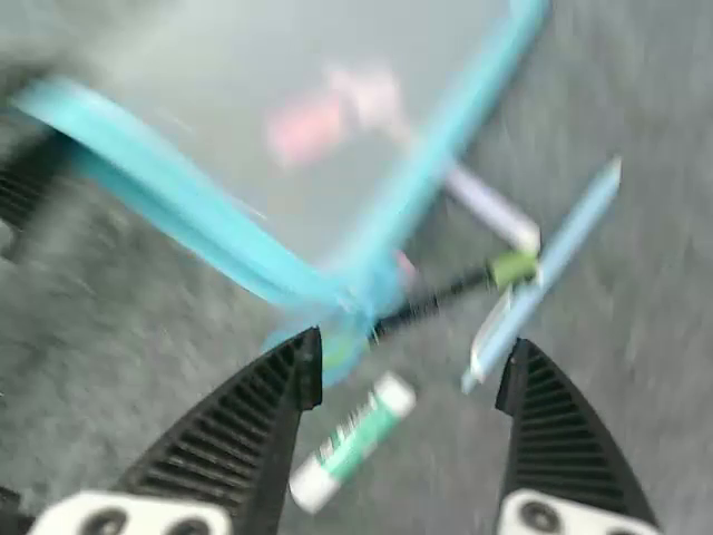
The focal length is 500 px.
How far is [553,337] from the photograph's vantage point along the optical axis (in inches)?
10.78

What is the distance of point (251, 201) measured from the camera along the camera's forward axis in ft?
0.858

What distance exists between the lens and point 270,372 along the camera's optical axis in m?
0.114

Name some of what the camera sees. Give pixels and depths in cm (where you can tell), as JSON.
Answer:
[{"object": "green band", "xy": [515, 266]}, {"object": "glue stick", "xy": [351, 440], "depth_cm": 27.5}, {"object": "blue pen", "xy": [546, 268], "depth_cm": 27.1}]

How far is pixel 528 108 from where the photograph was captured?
0.267 meters

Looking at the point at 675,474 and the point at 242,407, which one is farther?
the point at 675,474

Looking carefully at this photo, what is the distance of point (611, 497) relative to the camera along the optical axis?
0.262 ft

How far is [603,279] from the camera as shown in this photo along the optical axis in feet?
0.894

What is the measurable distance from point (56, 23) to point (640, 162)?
0.310m

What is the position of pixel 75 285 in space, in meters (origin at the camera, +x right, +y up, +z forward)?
(-0.151, -0.009, 0.261)

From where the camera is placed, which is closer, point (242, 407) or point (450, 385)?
point (242, 407)

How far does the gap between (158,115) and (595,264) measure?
0.242 m

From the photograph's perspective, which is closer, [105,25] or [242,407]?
[242,407]

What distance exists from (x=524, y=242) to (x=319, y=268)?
11.0 cm

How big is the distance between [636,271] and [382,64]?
175 millimetres

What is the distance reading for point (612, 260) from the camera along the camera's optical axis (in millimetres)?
272

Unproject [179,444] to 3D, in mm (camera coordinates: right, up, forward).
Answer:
(-33, -31, 90)

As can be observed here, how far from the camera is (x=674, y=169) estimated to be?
27.1cm
